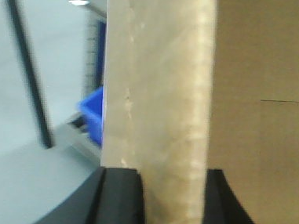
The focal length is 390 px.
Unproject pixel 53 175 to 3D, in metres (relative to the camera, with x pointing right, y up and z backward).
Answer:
(-0.373, -0.249, -1.525)

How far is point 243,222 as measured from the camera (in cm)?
8.8

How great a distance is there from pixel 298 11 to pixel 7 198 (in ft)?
4.396

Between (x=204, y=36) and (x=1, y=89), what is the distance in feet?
6.010

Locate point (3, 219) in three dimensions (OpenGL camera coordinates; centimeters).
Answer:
(-51.5, -38.1, -138.9)

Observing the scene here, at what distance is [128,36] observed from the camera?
159mm

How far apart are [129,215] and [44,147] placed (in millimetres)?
1567

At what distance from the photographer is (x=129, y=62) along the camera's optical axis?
0.151 m

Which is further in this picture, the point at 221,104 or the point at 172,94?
the point at 221,104

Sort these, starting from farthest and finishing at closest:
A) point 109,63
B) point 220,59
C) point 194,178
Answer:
1. point 220,59
2. point 109,63
3. point 194,178

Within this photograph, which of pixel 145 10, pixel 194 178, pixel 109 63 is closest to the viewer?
pixel 194 178

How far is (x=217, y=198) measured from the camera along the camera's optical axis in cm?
9.5

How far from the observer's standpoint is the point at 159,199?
0.092m

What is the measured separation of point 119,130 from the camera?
16.7 cm

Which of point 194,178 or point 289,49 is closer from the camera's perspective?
point 194,178

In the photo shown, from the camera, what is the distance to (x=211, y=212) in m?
0.090

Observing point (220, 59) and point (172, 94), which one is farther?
point (220, 59)

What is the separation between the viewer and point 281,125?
347 millimetres

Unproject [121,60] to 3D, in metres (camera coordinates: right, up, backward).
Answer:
(-0.013, 0.023, -0.174)

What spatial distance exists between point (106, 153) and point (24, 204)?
1320 mm

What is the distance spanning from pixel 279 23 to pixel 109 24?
0.528 feet

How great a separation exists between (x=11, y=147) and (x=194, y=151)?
5.275 ft

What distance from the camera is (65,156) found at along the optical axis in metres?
1.593
